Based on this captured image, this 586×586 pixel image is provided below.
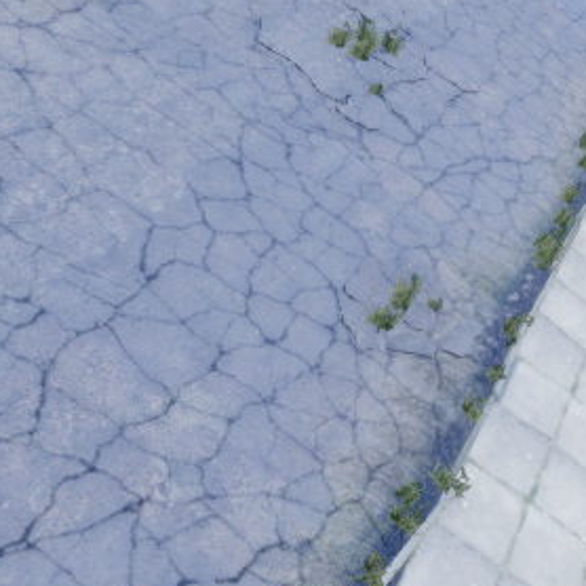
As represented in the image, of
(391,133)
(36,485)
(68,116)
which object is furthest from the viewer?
(391,133)

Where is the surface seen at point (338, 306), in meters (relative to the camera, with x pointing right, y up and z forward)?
(0.60, -0.20, 8.51)

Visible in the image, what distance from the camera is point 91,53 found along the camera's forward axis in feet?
32.7

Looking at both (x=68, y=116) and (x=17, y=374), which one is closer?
(x=17, y=374)

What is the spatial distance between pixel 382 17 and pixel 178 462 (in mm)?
9644

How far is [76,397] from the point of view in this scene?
6833 millimetres

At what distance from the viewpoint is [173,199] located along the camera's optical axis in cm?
881

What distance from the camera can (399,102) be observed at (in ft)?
38.5

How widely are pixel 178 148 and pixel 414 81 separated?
482 centimetres

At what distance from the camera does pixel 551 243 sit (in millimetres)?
10401

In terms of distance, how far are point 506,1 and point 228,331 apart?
1194 centimetres

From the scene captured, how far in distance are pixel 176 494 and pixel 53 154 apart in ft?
14.2

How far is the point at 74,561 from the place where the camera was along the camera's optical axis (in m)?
5.86

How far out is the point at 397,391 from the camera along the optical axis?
313 inches

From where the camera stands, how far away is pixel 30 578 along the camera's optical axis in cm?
570

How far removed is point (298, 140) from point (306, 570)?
623 cm

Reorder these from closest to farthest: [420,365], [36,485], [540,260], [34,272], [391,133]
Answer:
[36,485] < [34,272] < [420,365] < [540,260] < [391,133]

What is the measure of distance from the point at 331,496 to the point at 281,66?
704 centimetres

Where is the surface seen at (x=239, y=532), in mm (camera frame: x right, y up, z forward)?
(-495, -2284, 6362)

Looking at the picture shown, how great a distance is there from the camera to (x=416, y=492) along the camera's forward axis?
22.4 ft

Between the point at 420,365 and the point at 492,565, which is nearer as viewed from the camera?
the point at 492,565

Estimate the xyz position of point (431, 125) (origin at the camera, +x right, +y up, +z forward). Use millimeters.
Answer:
(2387, 2758, 11655)

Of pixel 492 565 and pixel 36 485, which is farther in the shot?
pixel 492 565
